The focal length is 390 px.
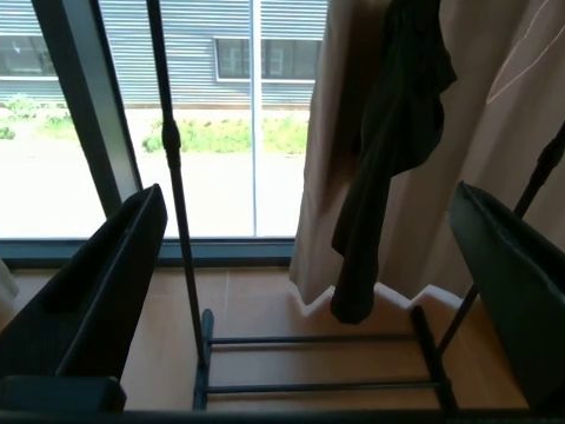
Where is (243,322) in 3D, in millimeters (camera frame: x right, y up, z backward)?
(-143, -397, -1371)

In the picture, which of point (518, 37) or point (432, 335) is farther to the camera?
point (432, 335)

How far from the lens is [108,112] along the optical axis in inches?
46.81

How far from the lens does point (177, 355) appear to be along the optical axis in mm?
1252

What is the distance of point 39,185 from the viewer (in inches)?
55.04

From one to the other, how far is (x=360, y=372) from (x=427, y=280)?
0.39m

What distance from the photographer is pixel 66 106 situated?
44.86 inches

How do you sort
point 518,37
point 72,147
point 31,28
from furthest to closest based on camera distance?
point 72,147 → point 31,28 → point 518,37

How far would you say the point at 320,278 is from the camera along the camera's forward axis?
134.8 centimetres

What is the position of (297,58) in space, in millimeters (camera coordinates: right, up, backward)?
(41, 435, -1077)

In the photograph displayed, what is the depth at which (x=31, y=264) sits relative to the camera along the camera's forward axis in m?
1.50

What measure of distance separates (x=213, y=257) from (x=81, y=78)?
78.7 centimetres

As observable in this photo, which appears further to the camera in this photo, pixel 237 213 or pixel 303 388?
pixel 237 213

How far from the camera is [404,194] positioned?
1063mm

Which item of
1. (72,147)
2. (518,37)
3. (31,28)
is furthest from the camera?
(72,147)

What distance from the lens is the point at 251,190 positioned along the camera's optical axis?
4.618 feet

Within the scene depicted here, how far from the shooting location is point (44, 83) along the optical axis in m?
1.14

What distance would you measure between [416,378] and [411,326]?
201 millimetres

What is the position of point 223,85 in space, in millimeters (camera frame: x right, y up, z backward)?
(-179, 381, -1147)

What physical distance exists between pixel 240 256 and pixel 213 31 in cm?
84.7

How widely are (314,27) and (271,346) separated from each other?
1.01m

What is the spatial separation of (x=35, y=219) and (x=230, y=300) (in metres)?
0.85

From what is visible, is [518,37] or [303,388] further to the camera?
[303,388]
